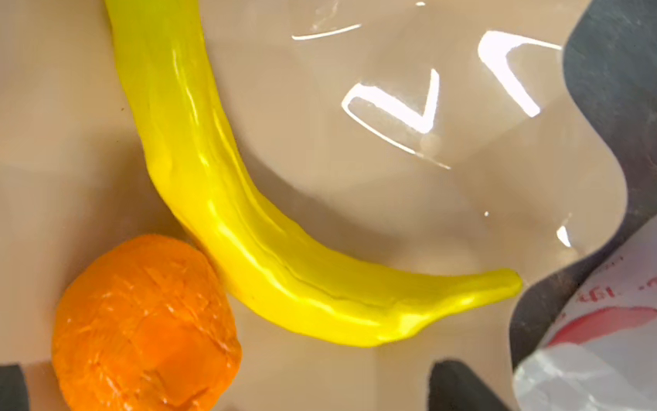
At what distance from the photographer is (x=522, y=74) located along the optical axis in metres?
0.211

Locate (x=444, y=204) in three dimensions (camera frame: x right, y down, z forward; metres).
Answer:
(0.046, -0.002, 0.237)

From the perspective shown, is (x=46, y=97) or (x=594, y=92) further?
(x=594, y=92)

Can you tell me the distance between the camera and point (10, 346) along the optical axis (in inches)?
5.91

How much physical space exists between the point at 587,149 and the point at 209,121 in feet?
0.469

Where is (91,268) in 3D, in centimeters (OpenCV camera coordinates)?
(-7.4, 1.9, 15.6)

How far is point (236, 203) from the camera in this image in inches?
6.46

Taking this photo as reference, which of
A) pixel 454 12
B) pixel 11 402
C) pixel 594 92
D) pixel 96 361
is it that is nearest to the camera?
pixel 11 402

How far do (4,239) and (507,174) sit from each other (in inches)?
7.34

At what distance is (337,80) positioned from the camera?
8.41 inches

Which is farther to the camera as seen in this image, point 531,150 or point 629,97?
point 629,97

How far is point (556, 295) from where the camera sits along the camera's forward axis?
343 mm

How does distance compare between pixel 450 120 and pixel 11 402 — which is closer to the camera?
pixel 11 402

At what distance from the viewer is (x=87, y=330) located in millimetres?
145

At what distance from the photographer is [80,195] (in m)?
0.170

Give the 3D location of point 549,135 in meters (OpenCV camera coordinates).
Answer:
(0.080, -0.027, 0.219)

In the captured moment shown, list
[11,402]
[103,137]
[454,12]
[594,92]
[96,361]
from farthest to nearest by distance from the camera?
[594,92] → [454,12] → [103,137] → [96,361] → [11,402]

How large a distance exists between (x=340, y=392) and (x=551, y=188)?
0.359ft

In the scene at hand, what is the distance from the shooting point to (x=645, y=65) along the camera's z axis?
321mm

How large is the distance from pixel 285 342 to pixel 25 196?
11.9 centimetres

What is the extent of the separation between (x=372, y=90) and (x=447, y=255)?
0.230 ft

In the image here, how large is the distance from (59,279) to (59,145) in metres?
0.042

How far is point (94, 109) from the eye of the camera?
16.5cm
